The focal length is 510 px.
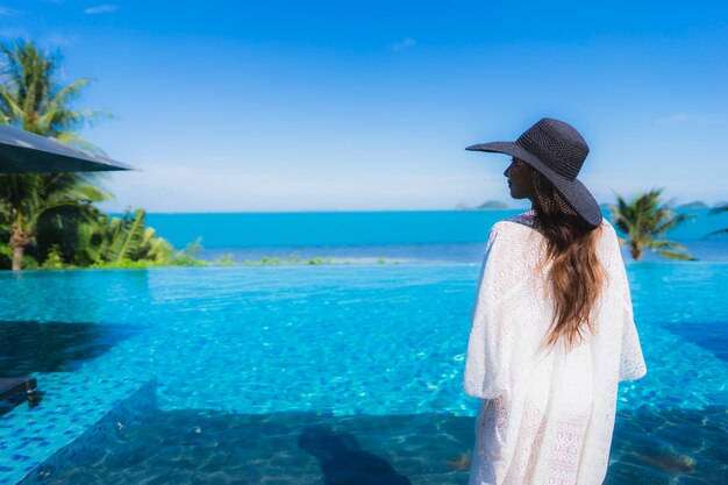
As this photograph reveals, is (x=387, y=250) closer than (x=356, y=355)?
No

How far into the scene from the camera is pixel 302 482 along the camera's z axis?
10.1 ft

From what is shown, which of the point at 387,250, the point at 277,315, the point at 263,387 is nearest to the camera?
the point at 263,387

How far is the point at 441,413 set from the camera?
429 cm

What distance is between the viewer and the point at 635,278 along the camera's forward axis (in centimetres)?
1209

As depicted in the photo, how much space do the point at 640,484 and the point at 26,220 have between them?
14.9 m

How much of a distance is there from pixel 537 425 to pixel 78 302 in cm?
934

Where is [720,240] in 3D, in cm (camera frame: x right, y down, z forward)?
(3918, -26, 5619)

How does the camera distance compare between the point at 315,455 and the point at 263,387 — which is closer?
the point at 315,455

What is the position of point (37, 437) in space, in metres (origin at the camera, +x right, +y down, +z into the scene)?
(-2.14, 1.28, 3.35)

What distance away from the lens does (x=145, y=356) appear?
5.95 metres

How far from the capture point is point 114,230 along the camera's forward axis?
50.2 ft

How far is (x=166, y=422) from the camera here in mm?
4086

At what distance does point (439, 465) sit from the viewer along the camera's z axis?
3.27 metres

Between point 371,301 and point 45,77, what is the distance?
478 inches

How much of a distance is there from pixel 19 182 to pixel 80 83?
3.69 meters

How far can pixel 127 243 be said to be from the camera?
50.0ft

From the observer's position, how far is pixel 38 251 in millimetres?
14531

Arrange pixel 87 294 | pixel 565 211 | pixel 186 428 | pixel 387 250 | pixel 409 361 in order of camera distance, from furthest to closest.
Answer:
pixel 387 250 > pixel 87 294 > pixel 409 361 > pixel 186 428 > pixel 565 211

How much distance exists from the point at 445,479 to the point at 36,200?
13.6m

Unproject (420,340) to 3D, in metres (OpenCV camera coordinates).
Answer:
(0.75, 1.30, 6.80)

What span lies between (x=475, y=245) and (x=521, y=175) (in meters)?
51.1

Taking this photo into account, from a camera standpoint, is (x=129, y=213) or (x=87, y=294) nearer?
(x=87, y=294)
